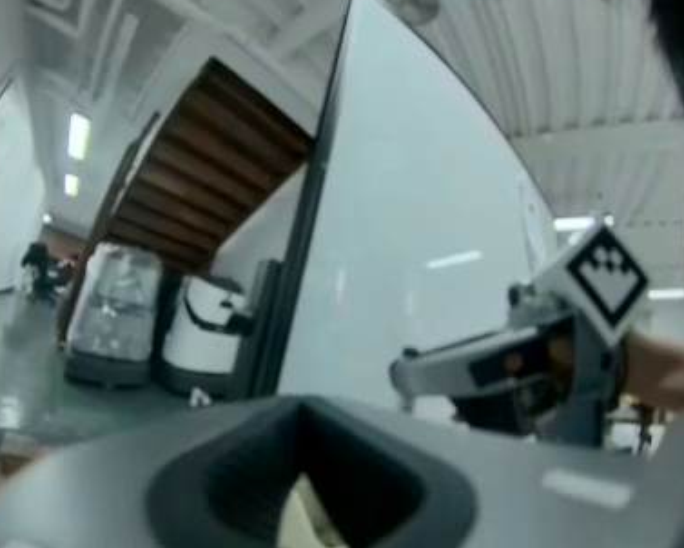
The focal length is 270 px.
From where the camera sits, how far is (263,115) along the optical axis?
201.1cm

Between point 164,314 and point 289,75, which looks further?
point 164,314

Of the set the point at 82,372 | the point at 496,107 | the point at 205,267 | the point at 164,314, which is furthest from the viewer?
the point at 205,267

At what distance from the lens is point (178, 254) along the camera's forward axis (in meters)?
2.838

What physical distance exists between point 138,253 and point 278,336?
7.980 ft

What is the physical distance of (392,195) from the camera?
34.9cm

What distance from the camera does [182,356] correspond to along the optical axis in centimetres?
213.8

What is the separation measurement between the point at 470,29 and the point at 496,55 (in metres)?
0.268

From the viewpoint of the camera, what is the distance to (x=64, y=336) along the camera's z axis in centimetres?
175.0

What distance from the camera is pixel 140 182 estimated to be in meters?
2.080

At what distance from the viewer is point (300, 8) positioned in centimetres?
129.6

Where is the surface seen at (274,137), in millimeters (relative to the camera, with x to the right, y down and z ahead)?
(-585, -1250, 2257)

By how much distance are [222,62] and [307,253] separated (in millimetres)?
2100

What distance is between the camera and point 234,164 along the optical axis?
237.9 centimetres

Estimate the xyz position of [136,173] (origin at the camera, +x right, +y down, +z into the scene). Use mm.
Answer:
(-1864, -932, 1992)

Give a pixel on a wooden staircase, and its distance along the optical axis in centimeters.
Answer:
(207, 160), 222.9 centimeters

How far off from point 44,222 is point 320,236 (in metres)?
4.803

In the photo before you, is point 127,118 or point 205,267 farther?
point 205,267
